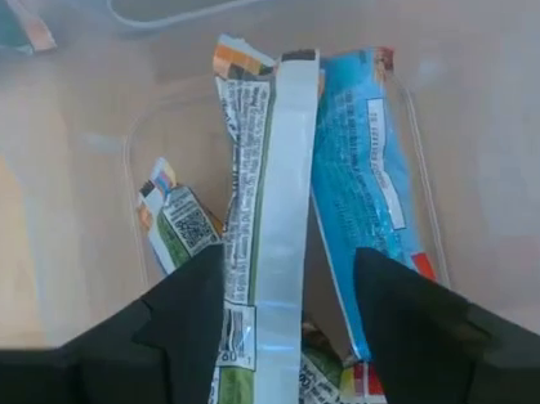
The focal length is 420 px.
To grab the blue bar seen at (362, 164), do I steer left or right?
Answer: right
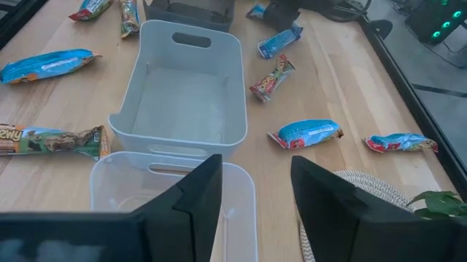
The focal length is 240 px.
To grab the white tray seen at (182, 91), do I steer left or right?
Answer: left
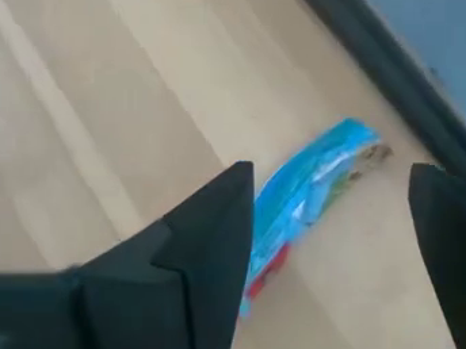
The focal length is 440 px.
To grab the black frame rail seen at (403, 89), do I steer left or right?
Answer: right
